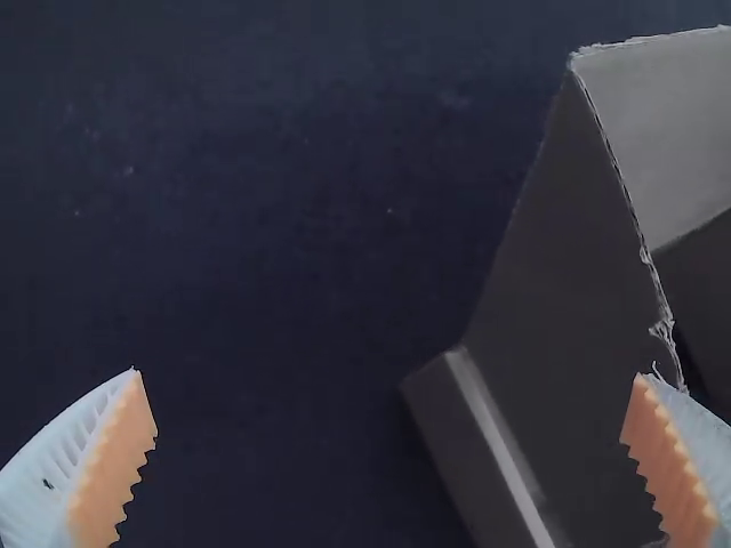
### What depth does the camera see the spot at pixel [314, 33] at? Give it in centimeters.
about 34.4 centimeters

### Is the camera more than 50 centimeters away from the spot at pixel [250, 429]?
no

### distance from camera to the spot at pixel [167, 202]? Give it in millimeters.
about 299 millimeters

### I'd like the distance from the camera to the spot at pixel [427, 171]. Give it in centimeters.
about 33.3 centimeters

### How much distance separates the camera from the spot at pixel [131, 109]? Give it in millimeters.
about 308 millimeters

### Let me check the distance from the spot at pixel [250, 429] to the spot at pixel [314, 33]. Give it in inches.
about 8.9 inches

